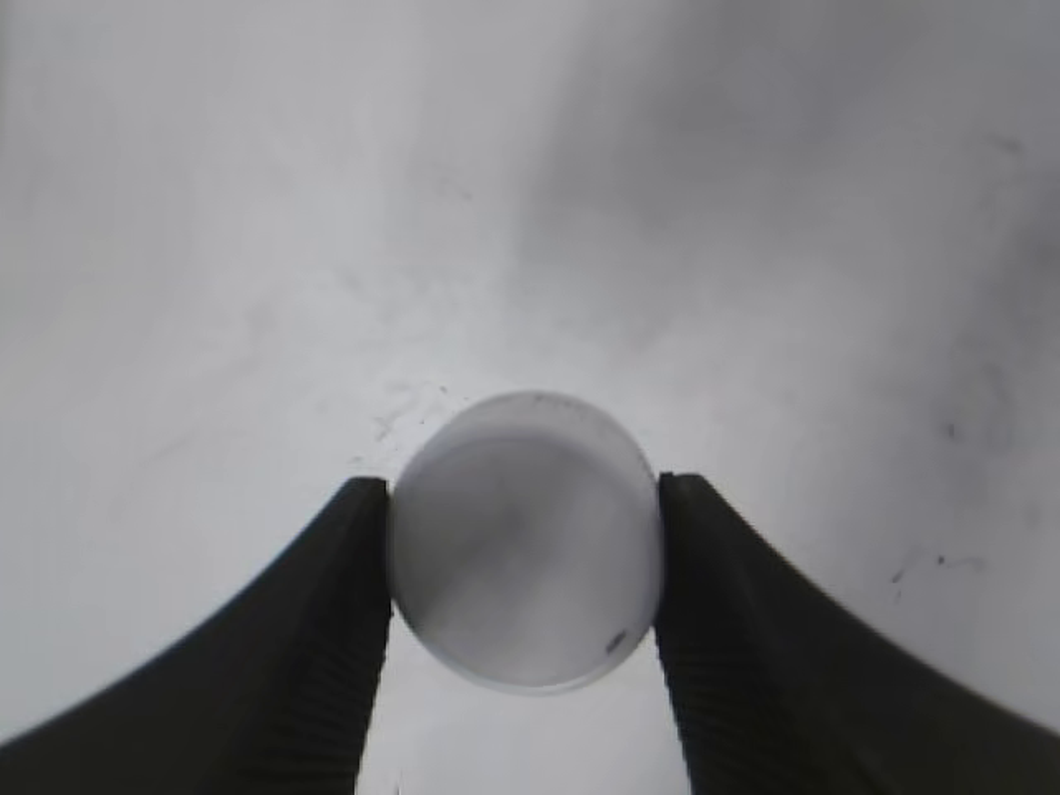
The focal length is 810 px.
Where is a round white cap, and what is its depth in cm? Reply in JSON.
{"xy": [525, 540], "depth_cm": 10.9}
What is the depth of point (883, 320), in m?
0.167
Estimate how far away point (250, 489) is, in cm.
20.6
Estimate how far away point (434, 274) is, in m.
0.181
